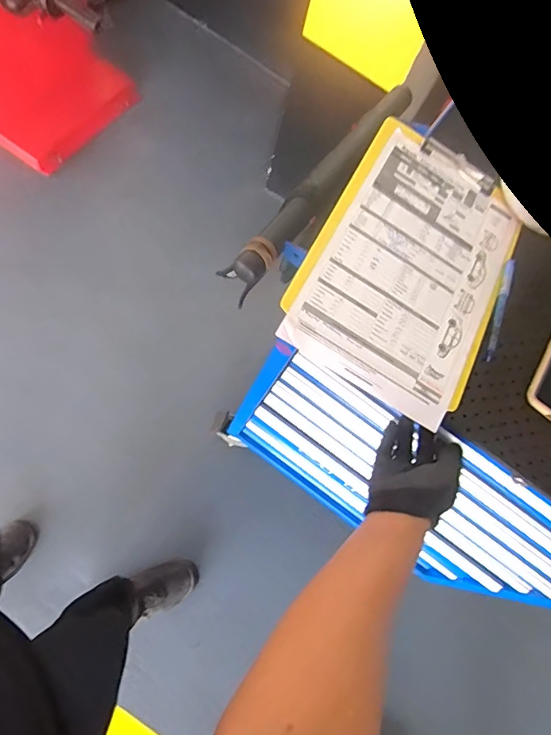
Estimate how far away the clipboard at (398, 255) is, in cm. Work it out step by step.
Opposite edges: (476, 169), (352, 381)
Actual size across the view ≈ 30.4 cm
Size in the image = √((476 - 352)² + (381 - 169)²) = 246 px
Focal length ≈ 460 px
Distance from the camera = focal length × actual size / size in the image = 460 × 30.4 / 246 = 56.8 cm
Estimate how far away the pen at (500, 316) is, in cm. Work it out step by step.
Opposite edges: (511, 258), (486, 362)
Actual size across the view ≈ 13.5 cm
Size in the image = √((511 - 486)² + (362 - 258)²) = 107 px
Distance from the camera = focal length × actual size / size in the image = 460 × 13.5 / 107 = 58.0 cm
